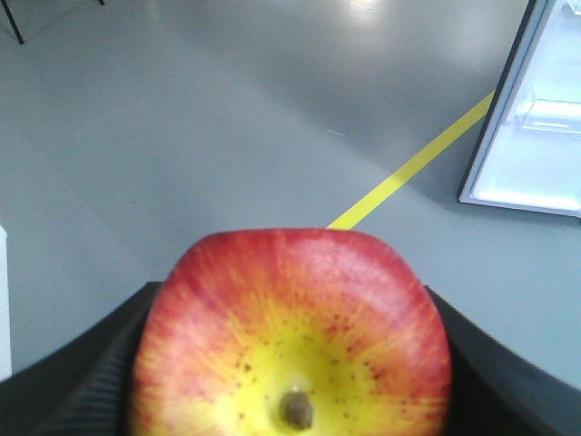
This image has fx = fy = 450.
Q1. What's the z-distance of the spot at pixel (101,75) from the camera (feet)? Digits only.
A1. 6.3

Q2. I want to know how far the spot at pixel (491,271) is from the camera. (in feet) Digits only.
A2. 4.1

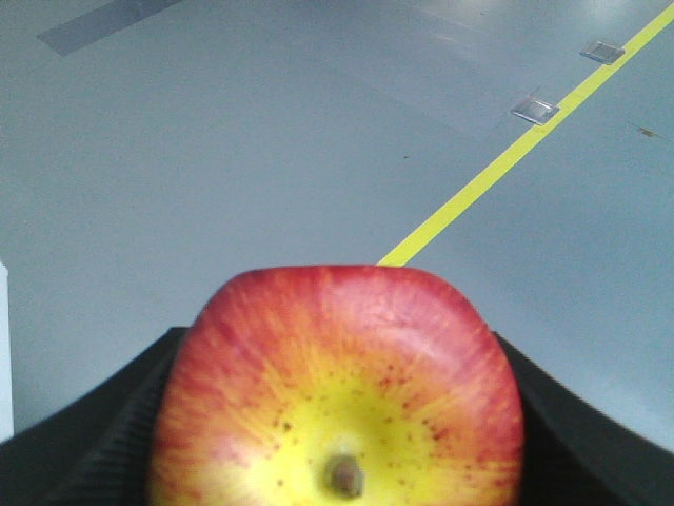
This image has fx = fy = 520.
Q3. What's the z-distance of the spot at pixel (289,40) from the camera (feet)? Digits only.
A3. 6.8

Q4. I want to know how far the spot at pixel (290,137) is from the camera. (in feet) Digits only.
A4. 5.6

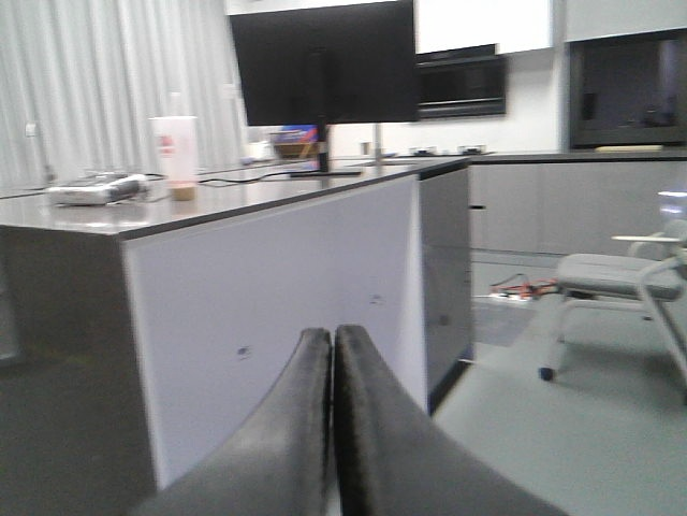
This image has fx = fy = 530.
Q5. What's the z-distance of the spot at pixel (404,475) from the camera (feet)? Digits only.
A5. 0.2

Q6. I want to know how far the spot at pixel (123,395) is from the camera. (in feet) Digits only.
A6. 2.7

